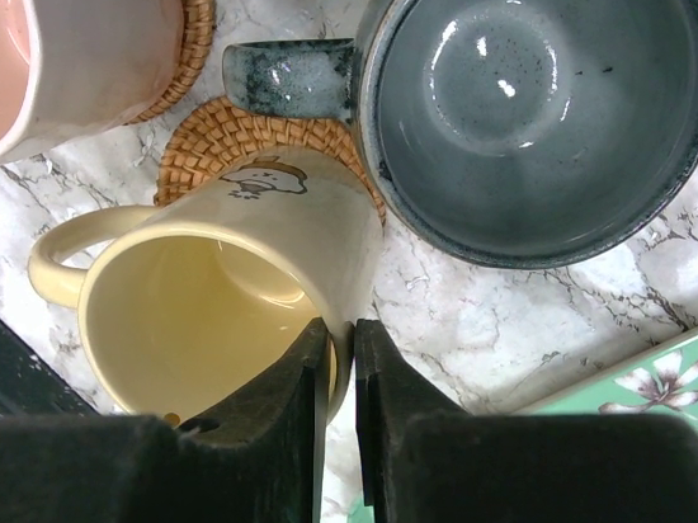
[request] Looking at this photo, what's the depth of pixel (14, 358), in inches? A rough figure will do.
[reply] 12in.
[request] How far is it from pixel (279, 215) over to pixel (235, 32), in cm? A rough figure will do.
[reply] 10cm.
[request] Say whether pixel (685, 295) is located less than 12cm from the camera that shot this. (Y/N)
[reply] N.
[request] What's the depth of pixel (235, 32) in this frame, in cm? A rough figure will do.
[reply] 20cm.
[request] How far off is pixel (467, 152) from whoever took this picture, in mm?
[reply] 191mm.
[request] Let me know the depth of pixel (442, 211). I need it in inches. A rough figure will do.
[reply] 6in.
